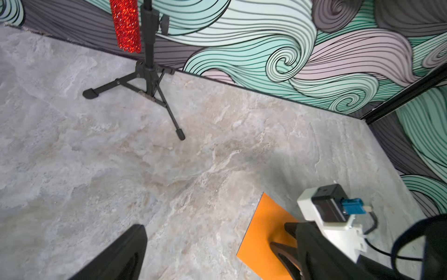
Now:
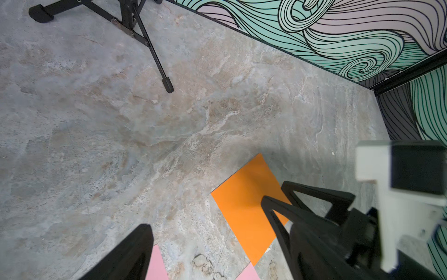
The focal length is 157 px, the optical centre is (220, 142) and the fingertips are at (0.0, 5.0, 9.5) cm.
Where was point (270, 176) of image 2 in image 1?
[276, 208]
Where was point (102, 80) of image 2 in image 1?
[130, 136]
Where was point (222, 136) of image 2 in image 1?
[228, 173]
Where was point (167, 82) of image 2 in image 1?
[180, 132]
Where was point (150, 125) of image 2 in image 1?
[166, 168]
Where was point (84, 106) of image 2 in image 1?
[116, 156]
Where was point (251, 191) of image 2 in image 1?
[258, 223]
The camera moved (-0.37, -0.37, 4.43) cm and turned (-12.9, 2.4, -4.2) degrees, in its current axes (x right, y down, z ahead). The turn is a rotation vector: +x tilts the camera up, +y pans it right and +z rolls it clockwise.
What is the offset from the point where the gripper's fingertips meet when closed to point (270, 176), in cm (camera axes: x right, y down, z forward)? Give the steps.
In image 1: (276, 208)
Lens distortion: small
Corrected for the turn = (276, 208) rotated by (12.9, -2.4, 4.2) degrees = (262, 172)
Parallax in x = 262 − 270 = -8 px, too small to triangulate
Depth ≈ 29.1 cm
Right of the camera ≈ 9.3 cm
Down from the camera ≈ 5.9 cm
From the fingertips = (right, down, depth) − fingertips = (9.3, 5.9, 29.1) − (0.0, 5.0, 9.5) = (9.3, 0.9, 19.6) cm
Is that point where the fingertips would close? no
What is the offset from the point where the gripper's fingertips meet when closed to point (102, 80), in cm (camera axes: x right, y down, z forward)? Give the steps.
In image 1: (130, 136)
Lens distortion: small
Corrected for the turn = (130, 136) rotated by (12.9, -2.4, 4.2) degrees = (119, 92)
Parallax in x = 119 − 102 = 17 px
Pixels from centre = 119 − 220 = -101 px
Depth = (focal length × move right − pixels from centre × move ahead) ÷ parallax = (157 × (-0.37) − (-101) × 4.43) ÷ 17 = (-58.09 − (-447.43)) ÷ 17 = 389.34 ÷ 17 = 22.9 cm
Right of the camera ≈ -17.3 cm
Down from the camera ≈ -8.5 cm
From the fingertips = (right, down, depth) − fingertips = (-17.3, -8.5, 22.9) − (0.0, 5.0, 9.5) = (-17.3, -13.5, 13.4) cm
Is that point where the fingertips would close? no
